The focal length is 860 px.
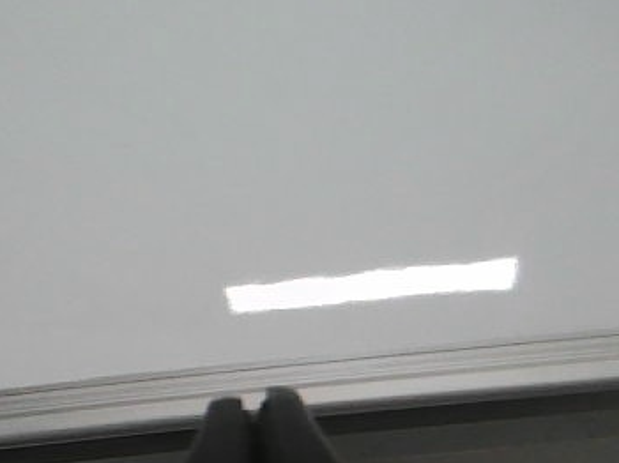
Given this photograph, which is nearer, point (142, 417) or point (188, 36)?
point (142, 417)

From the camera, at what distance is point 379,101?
326mm

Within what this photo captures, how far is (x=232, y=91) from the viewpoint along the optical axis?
0.33 metres

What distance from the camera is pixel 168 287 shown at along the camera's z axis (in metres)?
0.32

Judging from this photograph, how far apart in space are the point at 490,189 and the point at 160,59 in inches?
5.28

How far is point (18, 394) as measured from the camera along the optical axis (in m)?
0.32

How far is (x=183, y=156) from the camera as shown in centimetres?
32.5

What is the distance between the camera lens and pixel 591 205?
32.0 centimetres

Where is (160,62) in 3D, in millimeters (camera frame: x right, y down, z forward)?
(-58, -65, 330)

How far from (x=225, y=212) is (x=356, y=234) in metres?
0.05

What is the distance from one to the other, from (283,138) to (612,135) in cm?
12.0

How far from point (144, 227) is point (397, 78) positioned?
0.362ft

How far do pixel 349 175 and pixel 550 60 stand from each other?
3.36 inches

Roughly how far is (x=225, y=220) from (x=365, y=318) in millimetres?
63

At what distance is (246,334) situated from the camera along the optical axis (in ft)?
1.04

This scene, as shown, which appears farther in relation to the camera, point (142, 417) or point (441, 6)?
point (441, 6)

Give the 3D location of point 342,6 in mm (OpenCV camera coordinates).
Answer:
(12, -86, 331)

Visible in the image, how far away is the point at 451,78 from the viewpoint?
12.86 inches

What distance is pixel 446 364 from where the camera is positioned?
0.31 metres

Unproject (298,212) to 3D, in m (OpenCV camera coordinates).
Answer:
(-0.004, -0.007, 0.322)
